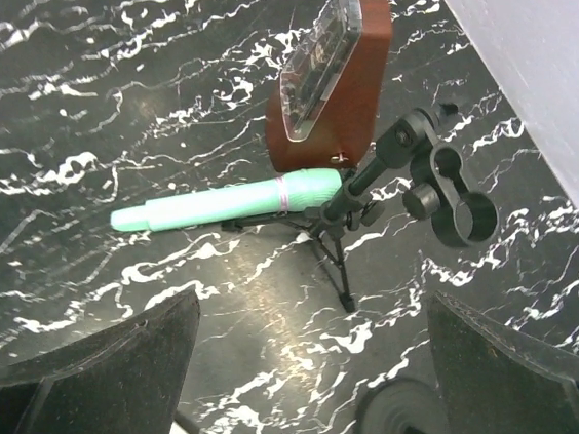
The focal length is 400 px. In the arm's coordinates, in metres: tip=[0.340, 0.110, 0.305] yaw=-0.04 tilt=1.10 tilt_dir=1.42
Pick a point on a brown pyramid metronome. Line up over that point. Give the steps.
Brown pyramid metronome: pixel (330, 83)
Where the gripper would land: (255, 326)
Error right in the picture ≈ 0.044 m
Error up in the picture ≈ 0.193 m
Picture right, in the arm's axes = (cos(yaw), sin(yaw)) = (cos(-0.04), sin(-0.04)) = (0.999, -0.040)
Picture up, in the arm's axes = (-sin(yaw), cos(yaw)) = (0.040, 0.999)
Move = error right × picture right + error up × picture up = 0.044 × (0.999, -0.040) + 0.193 × (0.040, 0.999) = (0.052, 0.191) m
Goal = tip + move = (0.340, 0.110) + (0.052, 0.191) = (0.392, 0.301) m
Length of the move = √(0.052² + 0.191²) = 0.198 m
Already lined up (within 0.02 m)? 0.198 ≥ 0.02, so no
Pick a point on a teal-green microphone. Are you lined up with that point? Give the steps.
Teal-green microphone: pixel (228, 202)
Where the gripper would land: (255, 326)
Error right in the picture ≈ -0.034 m
Error up in the picture ≈ 0.122 m
Picture right, in the arm's axes = (cos(yaw), sin(yaw)) = (cos(-0.04), sin(-0.04)) = (0.999, -0.040)
Picture up, in the arm's axes = (-sin(yaw), cos(yaw)) = (0.040, 0.999)
Move = error right × picture right + error up × picture up = -0.034 × (0.999, -0.040) + 0.122 × (0.040, 0.999) = (-0.029, 0.123) m
Goal = tip + move = (0.340, 0.110) + (-0.029, 0.123) = (0.311, 0.233) m
Length of the move = √((-0.029)² + 0.123²) = 0.126 m
Lined up (within 0.02 m)? 0.126 ≥ 0.02, so no
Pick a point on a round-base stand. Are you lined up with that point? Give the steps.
Round-base stand: pixel (401, 433)
Where the gripper would land: (255, 326)
Error right in the picture ≈ 0.154 m
Error up in the picture ≈ -0.110 m
Picture right, in the arm's axes = (cos(yaw), sin(yaw)) = (cos(-0.04), sin(-0.04)) = (0.999, -0.040)
Picture up, in the arm's axes = (-sin(yaw), cos(yaw)) = (0.040, 0.999)
Move = error right × picture right + error up × picture up = 0.154 × (0.999, -0.040) + (-0.110) × (0.040, 0.999) = (0.149, -0.116) m
Goal = tip + move = (0.340, 0.110) + (0.149, -0.116) = (0.489, -0.006) m
Length of the move = √(0.149² + (-0.116)²) = 0.189 m
Lined up (within 0.02 m)? 0.189 ≥ 0.02, so no
